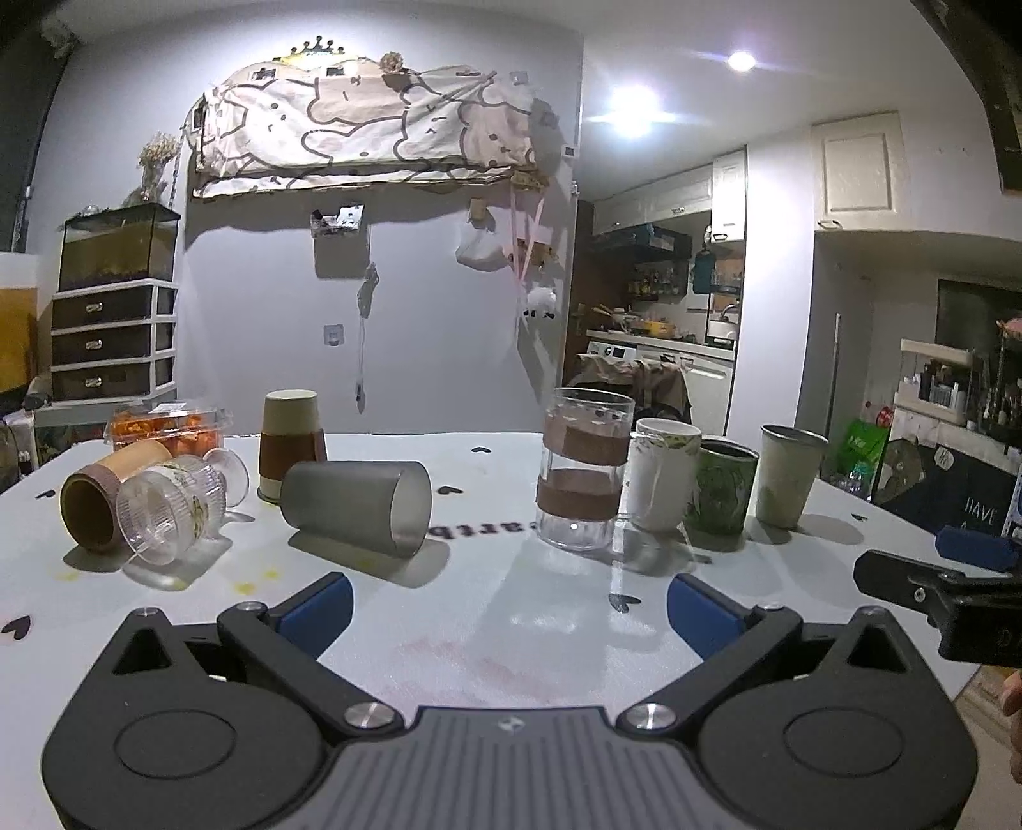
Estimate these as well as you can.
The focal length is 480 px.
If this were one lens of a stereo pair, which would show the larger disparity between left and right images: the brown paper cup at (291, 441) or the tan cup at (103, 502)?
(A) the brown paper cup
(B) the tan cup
(B)
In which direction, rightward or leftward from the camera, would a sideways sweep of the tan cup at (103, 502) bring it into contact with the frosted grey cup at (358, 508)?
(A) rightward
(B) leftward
(A)
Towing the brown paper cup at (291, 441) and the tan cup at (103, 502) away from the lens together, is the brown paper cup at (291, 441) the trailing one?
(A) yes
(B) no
(B)
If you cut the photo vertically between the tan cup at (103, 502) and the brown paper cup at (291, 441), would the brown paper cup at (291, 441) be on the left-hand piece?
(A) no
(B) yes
(A)
